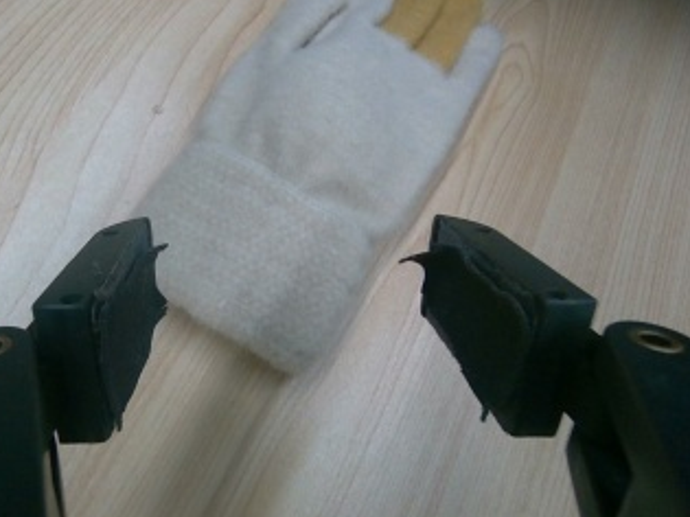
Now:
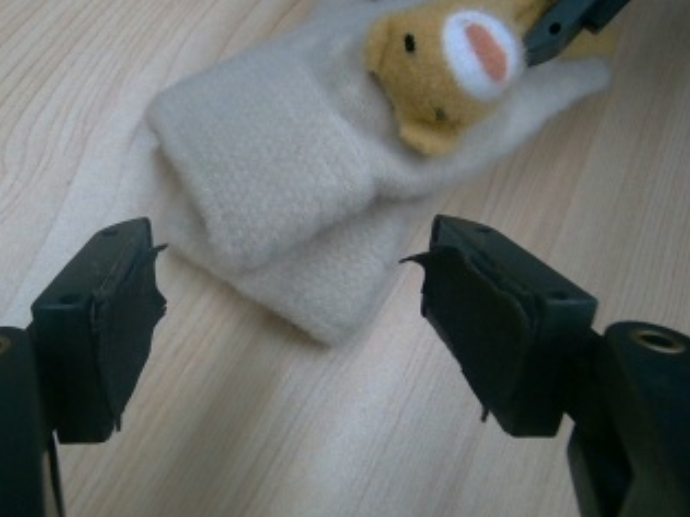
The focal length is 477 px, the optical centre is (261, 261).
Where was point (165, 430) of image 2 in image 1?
[116, 468]
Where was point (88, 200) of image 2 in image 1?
[37, 224]
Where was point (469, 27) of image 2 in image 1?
moved
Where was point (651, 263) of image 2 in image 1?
[629, 276]
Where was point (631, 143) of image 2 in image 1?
[607, 151]
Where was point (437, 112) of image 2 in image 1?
moved
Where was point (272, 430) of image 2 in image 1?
[231, 465]
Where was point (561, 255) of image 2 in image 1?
hidden
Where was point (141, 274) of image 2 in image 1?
on the gripper
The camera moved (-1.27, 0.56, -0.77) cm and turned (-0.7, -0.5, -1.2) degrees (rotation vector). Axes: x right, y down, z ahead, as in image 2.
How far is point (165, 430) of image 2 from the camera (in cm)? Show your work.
In image 1: (116, 468)
Lens distortion: small
With the camera's turn undone = (116, 468) rotated by (0.7, 0.5, 1.2) degrees = (117, 458)
Disparity in x = 117 - 165 = -48 px
Pixels from centre = 117 - 261 = -144 px
Depth = (focal length * move right - pixels from centre * move ahead) / disparity = (477 * (-1.27) - (-144) * (-0.77)) / (-48) = (-605.79 - 110.88) / (-48) = -716.67 / (-48) = 14.9 cm
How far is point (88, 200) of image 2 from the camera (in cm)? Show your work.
In image 1: (37, 224)
Lens distortion: small
With the camera's turn undone = (37, 224) rotated by (0.7, 0.5, 1.2) degrees = (43, 214)
Disparity in x = 43 - 88 = -45 px
Pixels from centre = 43 - 261 = -218 px
Depth = (focal length * move right - pixels from centre * move ahead) / disparity = (477 * (-1.27) - (-218) * (-0.77)) / (-45) = (-605.79 - 167.86) / (-45) = -773.65 / (-45) = 17.2 cm
